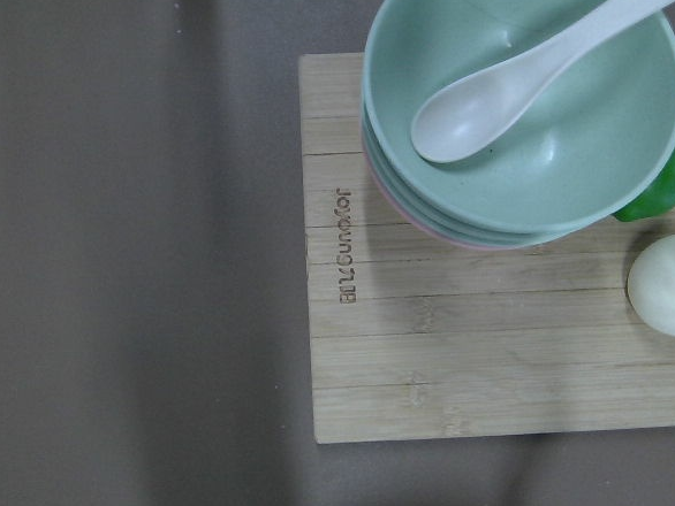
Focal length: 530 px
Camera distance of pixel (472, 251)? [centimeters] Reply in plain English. Pixel (472, 251) sits about 32.5 centimetres away.
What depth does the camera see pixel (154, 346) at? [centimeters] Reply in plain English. It's roughly 33.4 centimetres from the lens.
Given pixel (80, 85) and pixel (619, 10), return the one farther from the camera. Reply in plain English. Pixel (80, 85).
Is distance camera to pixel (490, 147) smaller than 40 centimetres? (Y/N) Y
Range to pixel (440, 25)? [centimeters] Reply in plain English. About 26.2 centimetres from the camera.
